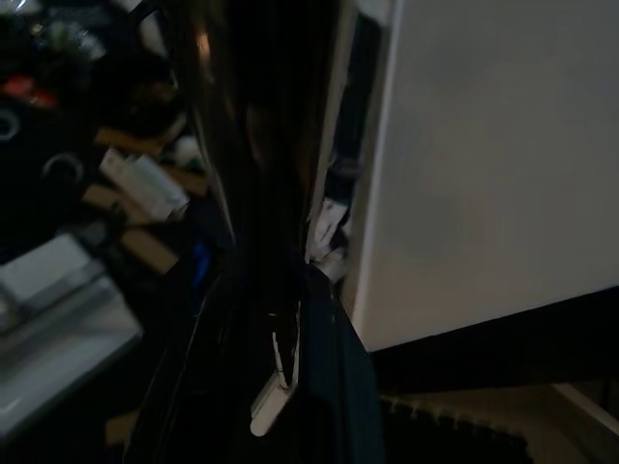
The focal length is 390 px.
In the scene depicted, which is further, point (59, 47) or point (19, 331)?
point (59, 47)

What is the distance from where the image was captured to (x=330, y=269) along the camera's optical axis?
0.81 meters

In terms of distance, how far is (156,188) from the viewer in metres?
0.75

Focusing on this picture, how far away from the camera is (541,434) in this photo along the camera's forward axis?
88.1cm

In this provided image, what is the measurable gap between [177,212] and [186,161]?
112 mm

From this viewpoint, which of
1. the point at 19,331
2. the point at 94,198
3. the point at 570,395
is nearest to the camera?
the point at 19,331

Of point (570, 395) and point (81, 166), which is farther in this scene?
point (570, 395)

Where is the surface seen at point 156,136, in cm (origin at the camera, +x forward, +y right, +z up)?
(82.4, -32.1, 19.2)

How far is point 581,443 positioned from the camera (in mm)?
915

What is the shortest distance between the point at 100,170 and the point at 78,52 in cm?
27.3

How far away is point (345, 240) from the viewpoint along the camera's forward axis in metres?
0.89

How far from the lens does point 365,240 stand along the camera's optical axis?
0.83m

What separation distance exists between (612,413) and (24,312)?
1312mm

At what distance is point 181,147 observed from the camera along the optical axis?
807 millimetres

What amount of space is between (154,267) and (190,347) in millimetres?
713

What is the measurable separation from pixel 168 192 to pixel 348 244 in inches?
15.50

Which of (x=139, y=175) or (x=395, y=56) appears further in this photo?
(x=395, y=56)

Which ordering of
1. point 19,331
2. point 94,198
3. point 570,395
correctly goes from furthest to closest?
point 570,395, point 94,198, point 19,331

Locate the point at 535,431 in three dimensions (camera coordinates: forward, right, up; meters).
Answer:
(0.879, 0.516, -0.464)

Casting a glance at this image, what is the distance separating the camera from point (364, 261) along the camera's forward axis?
80.2 centimetres

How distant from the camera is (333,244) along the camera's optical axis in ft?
2.95

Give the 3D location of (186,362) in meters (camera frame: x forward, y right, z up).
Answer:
(0.068, -0.021, -0.024)

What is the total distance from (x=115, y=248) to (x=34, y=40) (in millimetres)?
489
